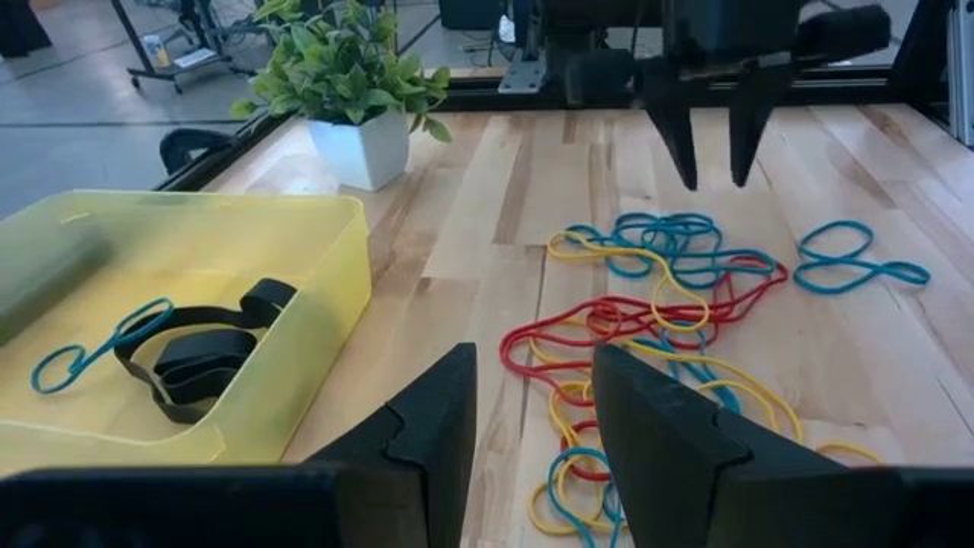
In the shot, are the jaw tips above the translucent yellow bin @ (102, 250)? No.
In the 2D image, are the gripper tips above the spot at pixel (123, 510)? Yes.
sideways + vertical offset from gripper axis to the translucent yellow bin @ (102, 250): Go 31.7 cm to the left and 5.5 cm down.
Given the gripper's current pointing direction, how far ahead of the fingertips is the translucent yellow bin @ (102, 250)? 27.0 cm more.
